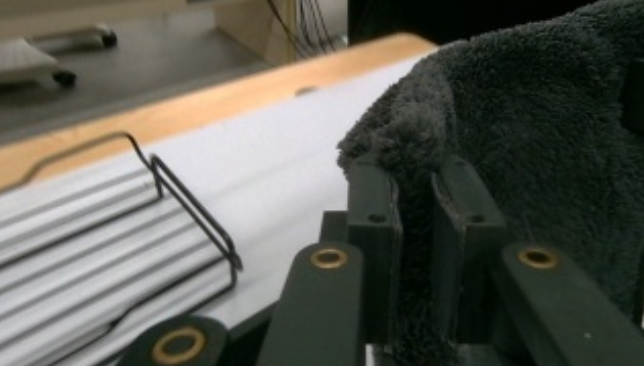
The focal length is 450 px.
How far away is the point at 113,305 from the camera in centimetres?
29.0

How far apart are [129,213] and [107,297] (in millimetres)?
73

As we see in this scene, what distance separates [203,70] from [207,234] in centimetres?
160.9

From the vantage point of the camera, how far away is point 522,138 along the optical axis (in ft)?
0.43

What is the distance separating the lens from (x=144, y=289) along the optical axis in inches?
11.75

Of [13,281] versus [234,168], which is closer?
[13,281]

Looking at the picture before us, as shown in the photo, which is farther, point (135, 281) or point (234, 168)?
point (234, 168)

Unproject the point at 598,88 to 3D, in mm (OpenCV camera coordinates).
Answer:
(87, -30, 131)

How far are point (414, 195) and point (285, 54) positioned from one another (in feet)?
5.87

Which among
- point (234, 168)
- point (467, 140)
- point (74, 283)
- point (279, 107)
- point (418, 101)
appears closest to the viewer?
point (418, 101)

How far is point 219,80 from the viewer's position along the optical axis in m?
1.75

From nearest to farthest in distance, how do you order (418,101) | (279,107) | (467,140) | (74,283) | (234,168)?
(418,101), (467,140), (74,283), (234,168), (279,107)

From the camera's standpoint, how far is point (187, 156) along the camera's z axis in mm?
403

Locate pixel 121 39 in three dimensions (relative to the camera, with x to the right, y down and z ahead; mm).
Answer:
(-860, -621, 1968)

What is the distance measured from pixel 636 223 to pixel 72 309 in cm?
30.3

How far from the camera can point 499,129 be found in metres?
0.13

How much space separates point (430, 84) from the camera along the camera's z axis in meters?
0.11

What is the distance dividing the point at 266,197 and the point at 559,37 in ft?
0.90

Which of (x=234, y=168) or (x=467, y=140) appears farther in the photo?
(x=234, y=168)

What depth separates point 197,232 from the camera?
33.7 centimetres

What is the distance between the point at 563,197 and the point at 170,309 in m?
0.24

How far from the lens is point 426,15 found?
4.443 ft

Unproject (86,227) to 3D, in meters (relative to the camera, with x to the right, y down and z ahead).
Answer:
(-0.168, 0.032, 0.337)
